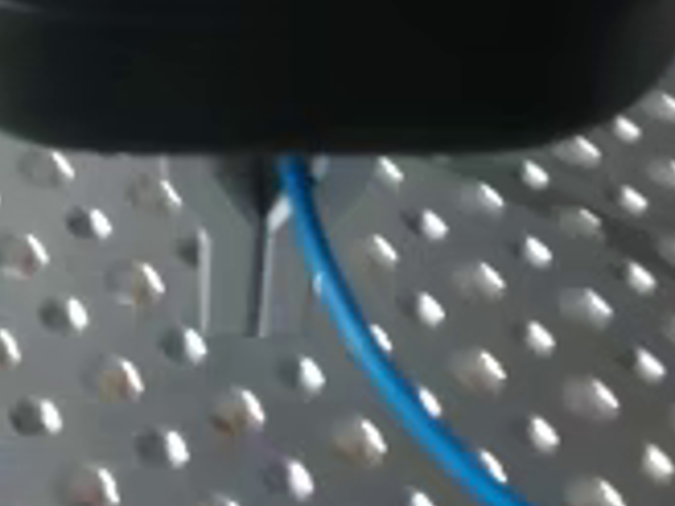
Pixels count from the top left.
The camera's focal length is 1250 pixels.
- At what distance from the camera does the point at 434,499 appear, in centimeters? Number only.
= 20.1
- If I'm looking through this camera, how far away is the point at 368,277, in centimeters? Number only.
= 22.4
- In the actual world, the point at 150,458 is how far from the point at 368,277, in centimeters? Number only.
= 5.6
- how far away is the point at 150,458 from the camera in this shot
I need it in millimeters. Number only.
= 189
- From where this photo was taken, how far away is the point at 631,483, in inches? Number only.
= 8.5
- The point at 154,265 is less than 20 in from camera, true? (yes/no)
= Yes.
